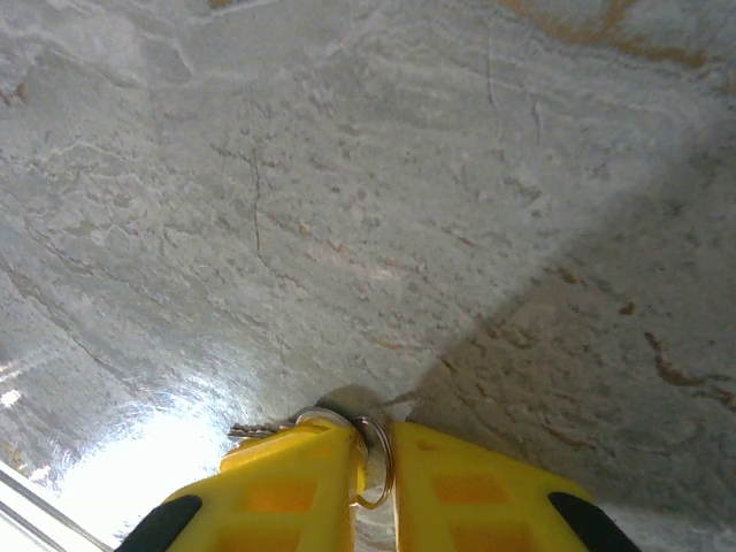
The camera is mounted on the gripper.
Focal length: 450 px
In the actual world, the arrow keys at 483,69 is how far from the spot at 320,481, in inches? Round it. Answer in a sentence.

I don't see any arrow keys in this image.

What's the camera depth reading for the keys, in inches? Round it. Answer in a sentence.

The range from the camera to the keys is 4 inches.

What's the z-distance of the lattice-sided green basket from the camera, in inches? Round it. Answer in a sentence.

I can't spot any lattice-sided green basket.

